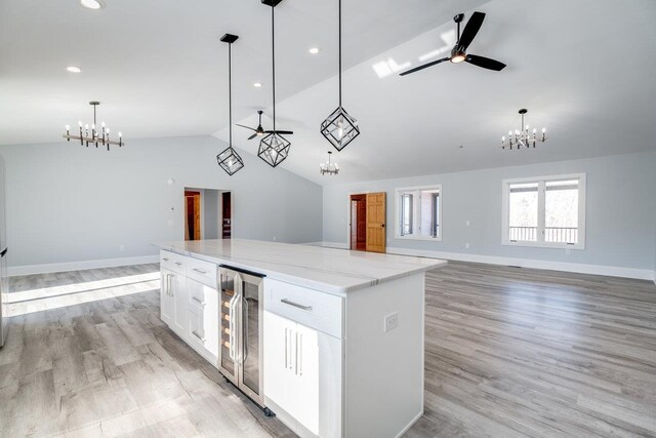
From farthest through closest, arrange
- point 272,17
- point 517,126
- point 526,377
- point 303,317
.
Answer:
point 517,126, point 272,17, point 526,377, point 303,317

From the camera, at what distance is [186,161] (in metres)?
8.32

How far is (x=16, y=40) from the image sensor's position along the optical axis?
2.64 meters

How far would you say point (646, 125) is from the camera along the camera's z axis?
199 inches

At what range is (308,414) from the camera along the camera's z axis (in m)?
1.65

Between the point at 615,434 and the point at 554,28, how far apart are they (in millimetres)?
3844

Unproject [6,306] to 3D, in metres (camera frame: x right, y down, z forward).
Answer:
(-4.03, 1.09, 4.04)

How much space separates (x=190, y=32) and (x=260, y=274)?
7.87ft

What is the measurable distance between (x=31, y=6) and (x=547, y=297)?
6.29m

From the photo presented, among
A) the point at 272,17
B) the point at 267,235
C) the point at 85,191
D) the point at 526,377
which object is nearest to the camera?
the point at 526,377

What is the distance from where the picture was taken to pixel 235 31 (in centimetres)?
301

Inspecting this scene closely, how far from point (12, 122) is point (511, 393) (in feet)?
22.6

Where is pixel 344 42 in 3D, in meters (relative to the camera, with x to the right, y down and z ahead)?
(0.19, -1.95, 3.55)

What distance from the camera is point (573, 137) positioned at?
5781 mm

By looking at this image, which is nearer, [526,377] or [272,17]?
[526,377]

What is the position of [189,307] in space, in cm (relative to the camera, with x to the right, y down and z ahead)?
(-122, 77, 283)

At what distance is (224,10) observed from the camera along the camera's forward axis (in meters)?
2.67

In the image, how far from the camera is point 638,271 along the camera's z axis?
19.6 ft

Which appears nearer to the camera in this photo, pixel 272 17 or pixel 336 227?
pixel 272 17

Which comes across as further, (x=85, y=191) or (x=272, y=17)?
(x=85, y=191)

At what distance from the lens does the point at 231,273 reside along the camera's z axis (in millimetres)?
2178

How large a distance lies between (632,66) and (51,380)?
668cm

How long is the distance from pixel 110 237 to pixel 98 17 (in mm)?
6000
